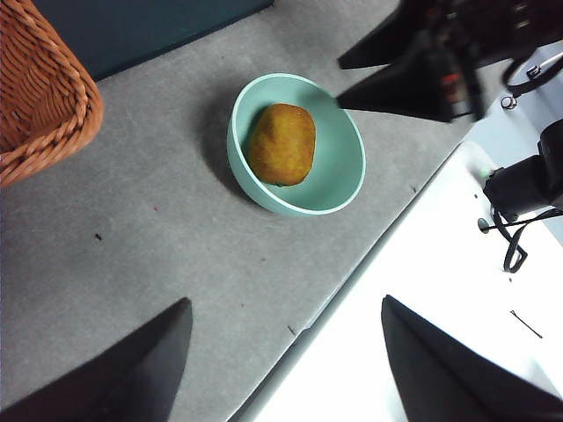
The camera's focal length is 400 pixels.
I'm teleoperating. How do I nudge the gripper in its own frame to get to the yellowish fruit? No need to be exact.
1 cm left, 1 cm up and 21 cm forward from the fingertips.
